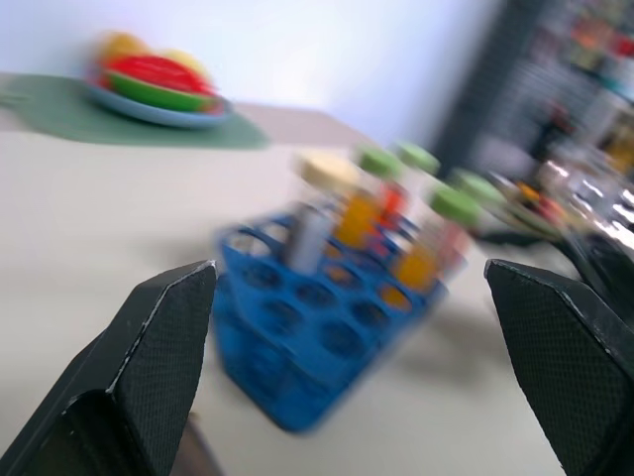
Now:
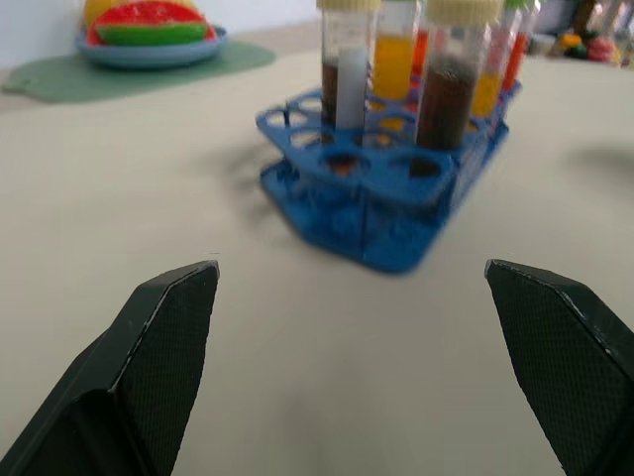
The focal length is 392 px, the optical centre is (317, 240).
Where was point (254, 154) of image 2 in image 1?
[211, 251]
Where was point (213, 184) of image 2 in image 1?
hidden
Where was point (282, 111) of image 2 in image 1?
[247, 233]
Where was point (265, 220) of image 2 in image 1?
hidden
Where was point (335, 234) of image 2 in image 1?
[255, 373]
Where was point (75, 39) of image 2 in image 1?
[86, 70]
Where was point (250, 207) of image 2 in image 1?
hidden
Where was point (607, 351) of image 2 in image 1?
on the gripper
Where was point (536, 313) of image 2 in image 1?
on the gripper
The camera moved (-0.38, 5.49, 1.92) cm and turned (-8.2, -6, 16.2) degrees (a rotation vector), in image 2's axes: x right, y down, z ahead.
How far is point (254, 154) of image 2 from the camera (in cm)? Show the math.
Match in image 1: (211, 251)
Lens distortion: small
With the camera's turn undone = (211, 251) rotated by (8.2, 6, -16.2) degrees = (253, 219)
Parallax in y = 219 − 154 = 65 px
Pixels from centre = 219 − 240 = -21 px
Depth = (focal length × move down − pixels from centre × move ahead) ÷ parallax = (392 × 5.49 − (-21) × 1.92) ÷ 65 = (2152.08 − (-40.32)) ÷ 65 = 2192.4 ÷ 65 = 33.7 cm
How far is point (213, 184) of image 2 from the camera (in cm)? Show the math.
Match in image 1: hidden, so can't triangulate
Estimated depth ≈ 29.2 cm
